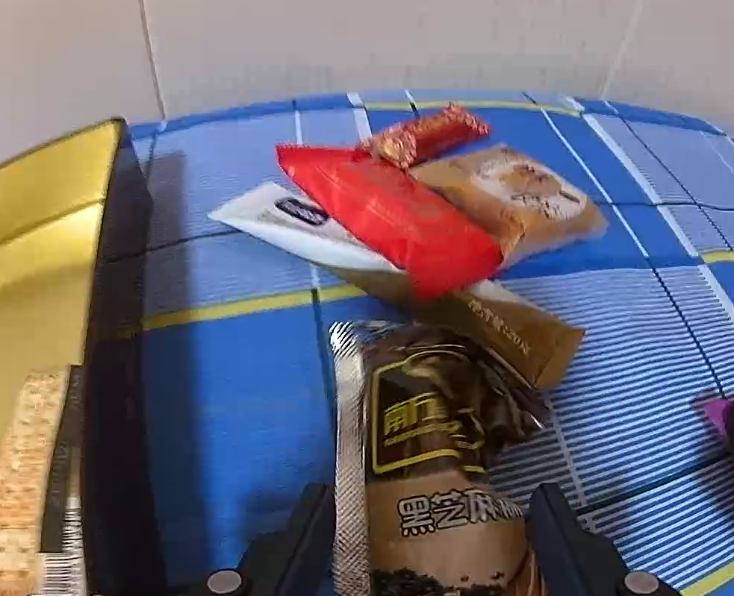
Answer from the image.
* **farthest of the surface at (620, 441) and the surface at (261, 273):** The surface at (261, 273).
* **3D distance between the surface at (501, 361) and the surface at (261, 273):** 11.0 cm.
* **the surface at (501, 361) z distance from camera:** 15.3 cm.
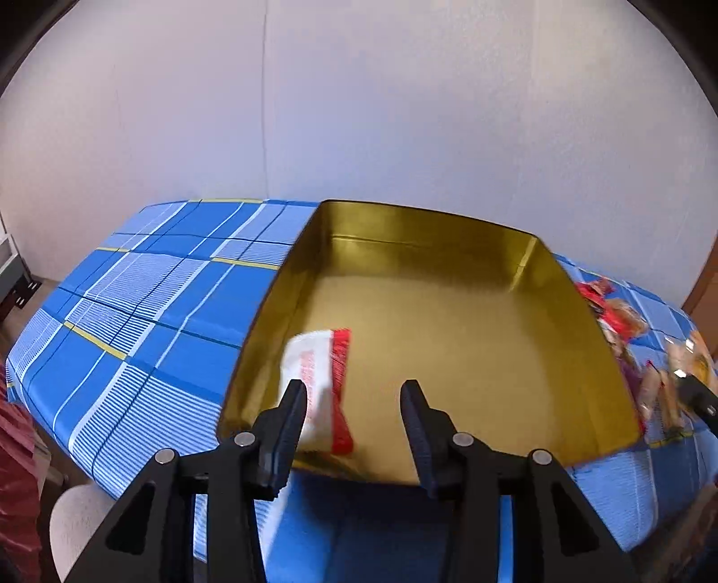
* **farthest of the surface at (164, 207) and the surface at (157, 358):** The surface at (164, 207).
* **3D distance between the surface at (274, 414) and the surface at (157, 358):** 17.4 cm.
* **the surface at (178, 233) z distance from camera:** 34.1 cm.
